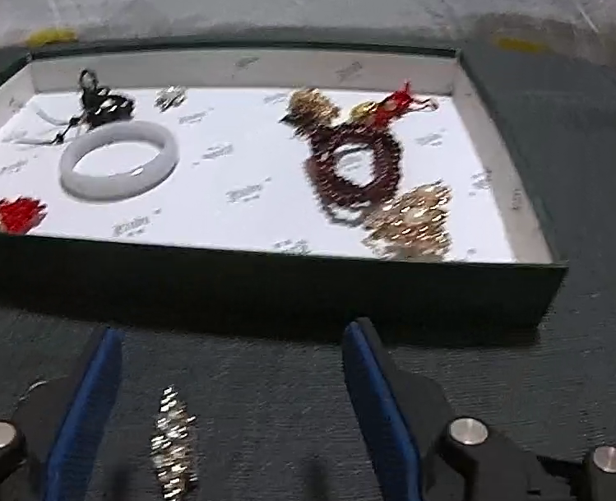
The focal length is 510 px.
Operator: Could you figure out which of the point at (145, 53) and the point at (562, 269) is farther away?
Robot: point at (145, 53)
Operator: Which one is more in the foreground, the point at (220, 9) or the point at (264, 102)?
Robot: point at (264, 102)
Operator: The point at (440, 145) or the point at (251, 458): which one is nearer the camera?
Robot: point at (251, 458)
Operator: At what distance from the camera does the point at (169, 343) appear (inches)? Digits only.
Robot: 7.2
